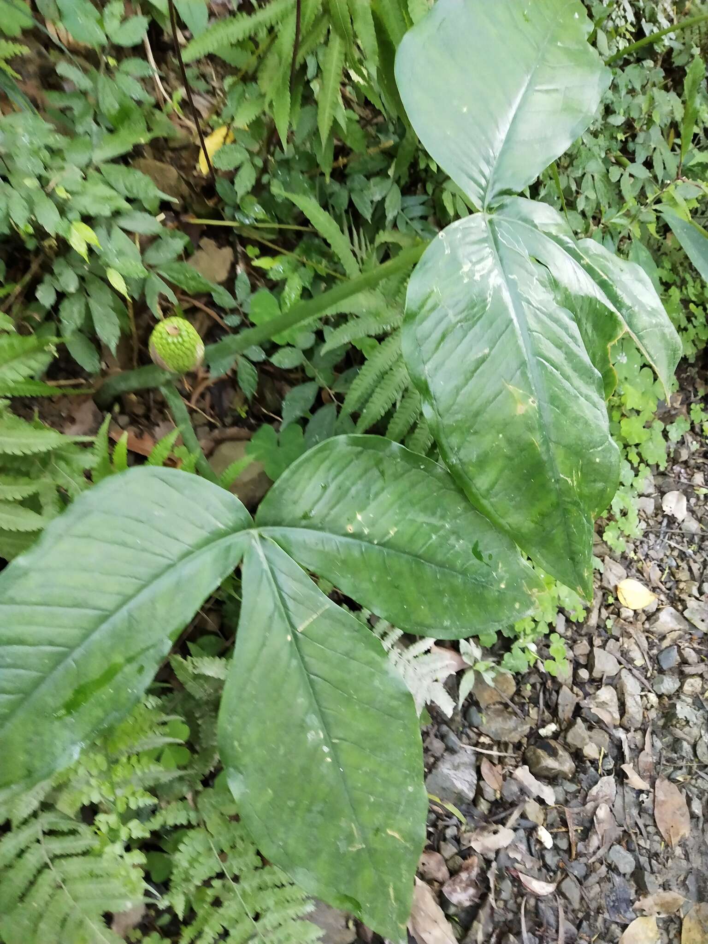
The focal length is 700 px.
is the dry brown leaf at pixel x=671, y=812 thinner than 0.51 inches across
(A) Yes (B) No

B

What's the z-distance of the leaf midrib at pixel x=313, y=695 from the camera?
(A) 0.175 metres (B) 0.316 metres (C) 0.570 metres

B

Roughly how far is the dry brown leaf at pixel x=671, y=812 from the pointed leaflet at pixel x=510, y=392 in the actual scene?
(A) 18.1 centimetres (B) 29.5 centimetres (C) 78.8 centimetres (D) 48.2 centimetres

D

